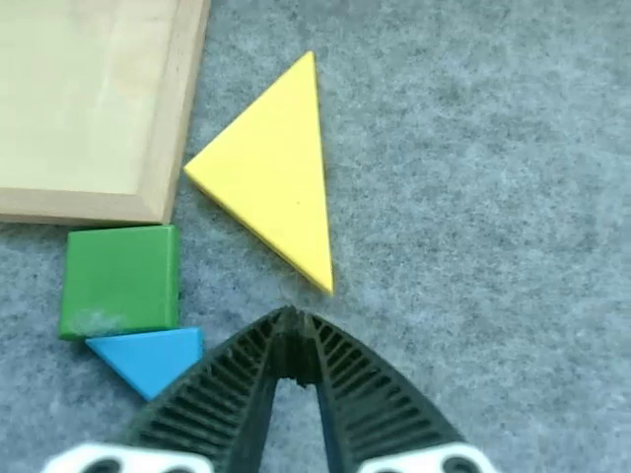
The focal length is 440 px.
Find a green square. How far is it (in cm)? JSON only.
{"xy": [121, 270], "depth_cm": 14.3}
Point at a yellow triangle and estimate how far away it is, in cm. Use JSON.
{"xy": [261, 171], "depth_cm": 15.4}
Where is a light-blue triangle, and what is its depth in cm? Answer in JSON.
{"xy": [150, 359], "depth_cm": 13.5}
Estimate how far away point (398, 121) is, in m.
0.17
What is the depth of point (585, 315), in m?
0.15
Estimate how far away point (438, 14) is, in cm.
18.5
